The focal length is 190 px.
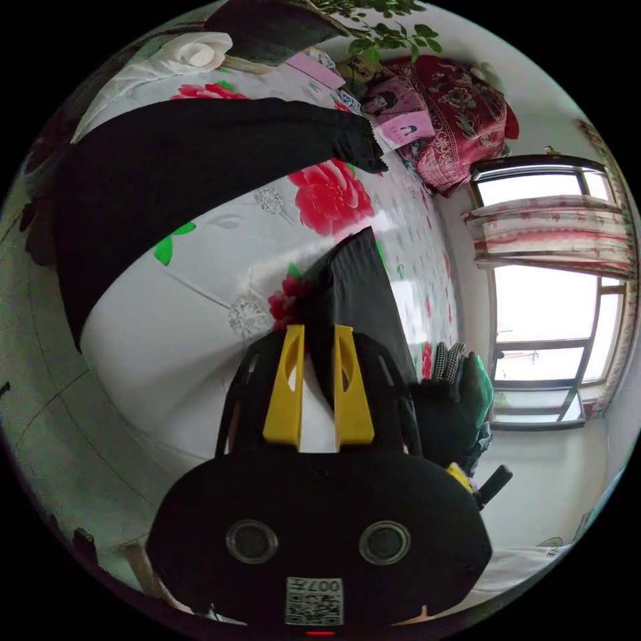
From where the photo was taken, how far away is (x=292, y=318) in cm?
19.6

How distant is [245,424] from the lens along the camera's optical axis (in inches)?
2.50

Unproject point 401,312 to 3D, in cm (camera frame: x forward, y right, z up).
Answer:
(43.2, 18.7, 3.6)

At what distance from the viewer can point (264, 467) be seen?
4.6cm

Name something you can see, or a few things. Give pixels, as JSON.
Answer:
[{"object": "flowered white bedsheet", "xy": [220, 287]}]

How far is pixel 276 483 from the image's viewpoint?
0.138 feet

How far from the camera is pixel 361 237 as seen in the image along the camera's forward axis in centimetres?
30.2

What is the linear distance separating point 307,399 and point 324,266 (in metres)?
0.167

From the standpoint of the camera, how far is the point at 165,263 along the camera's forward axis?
10.6 cm

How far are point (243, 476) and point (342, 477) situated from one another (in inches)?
1.16

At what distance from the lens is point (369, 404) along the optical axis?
0.074 meters

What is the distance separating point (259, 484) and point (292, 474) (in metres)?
0.010

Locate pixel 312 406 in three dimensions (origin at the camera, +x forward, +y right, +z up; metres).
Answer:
(0.214, -0.014, -0.095)

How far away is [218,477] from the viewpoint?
0.133 feet
